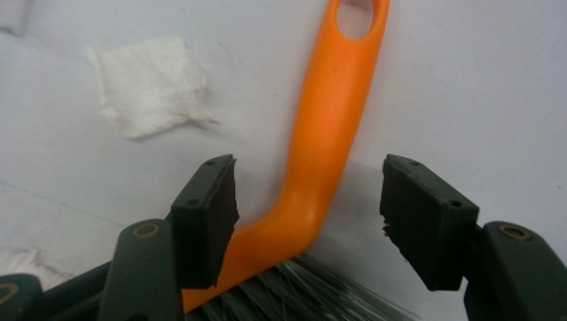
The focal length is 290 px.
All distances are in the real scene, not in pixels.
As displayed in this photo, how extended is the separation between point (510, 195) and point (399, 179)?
0.225 feet

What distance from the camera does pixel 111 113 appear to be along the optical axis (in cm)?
12.1

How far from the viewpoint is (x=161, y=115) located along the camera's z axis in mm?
118

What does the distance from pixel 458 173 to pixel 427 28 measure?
2.41 inches

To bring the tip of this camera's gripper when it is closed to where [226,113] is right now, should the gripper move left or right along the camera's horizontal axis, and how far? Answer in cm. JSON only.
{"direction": "left", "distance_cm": 3.3}

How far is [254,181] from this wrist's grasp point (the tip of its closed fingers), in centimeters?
2.3

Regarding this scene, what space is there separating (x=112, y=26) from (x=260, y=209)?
0.332 ft

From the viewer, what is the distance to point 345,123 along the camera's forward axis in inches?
4.28

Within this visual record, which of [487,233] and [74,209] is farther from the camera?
[74,209]

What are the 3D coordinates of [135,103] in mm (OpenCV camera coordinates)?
(-60, -23, 119)

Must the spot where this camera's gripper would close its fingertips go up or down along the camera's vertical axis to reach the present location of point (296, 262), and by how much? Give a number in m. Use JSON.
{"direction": "down", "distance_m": 0.036}

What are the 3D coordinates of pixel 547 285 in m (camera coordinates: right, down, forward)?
(0.046, 0.022, 0.050)

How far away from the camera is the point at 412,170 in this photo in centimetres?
8.4

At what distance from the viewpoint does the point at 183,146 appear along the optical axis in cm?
12.3

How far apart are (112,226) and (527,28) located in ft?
0.629

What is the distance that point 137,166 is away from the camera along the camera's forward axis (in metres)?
0.124

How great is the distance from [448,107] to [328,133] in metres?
0.054

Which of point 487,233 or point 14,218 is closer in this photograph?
point 487,233

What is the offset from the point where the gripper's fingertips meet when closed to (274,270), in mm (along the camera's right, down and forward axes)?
(-12, 39, 8)

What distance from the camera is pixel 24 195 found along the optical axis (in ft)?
0.411

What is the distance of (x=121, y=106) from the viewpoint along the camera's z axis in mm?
121

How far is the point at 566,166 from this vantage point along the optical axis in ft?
0.385

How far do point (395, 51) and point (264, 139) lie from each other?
6.6 centimetres

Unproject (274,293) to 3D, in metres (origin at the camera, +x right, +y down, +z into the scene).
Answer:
(-0.003, 0.055, 0.120)

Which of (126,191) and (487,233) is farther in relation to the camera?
(126,191)
